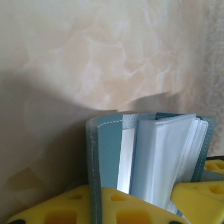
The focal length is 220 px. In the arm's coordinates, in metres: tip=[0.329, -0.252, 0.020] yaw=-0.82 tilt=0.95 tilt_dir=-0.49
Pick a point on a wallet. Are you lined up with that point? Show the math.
Wallet: pixel (154, 149)
Going straight down, the gripper lands at: (83, 191)
Gap right in the picture ≈ 0.041 m
Gap up in the picture ≈ 0.012 m
Picture right, in the arm's axes = (cos(yaw), sin(yaw)) = (cos(-0.82), sin(-0.82)) = (0.682, -0.731)
Picture up, in the arm's axes = (-sin(yaw), cos(yaw)) = (0.731, 0.682)
Move = gap right · picture right + gap up · picture up = 0.041 · (0.682, -0.731) + 0.012 · (0.731, 0.682) = (0.037, -0.022) m
Target = tip + move = (0.329, -0.252) + (0.037, -0.022) = (0.366, -0.274) m
Distance to move = √(0.037² + (-0.022)²) = 0.043 m
Lined up (within 0.02 m)? 0.043 ≥ 0.02, so no
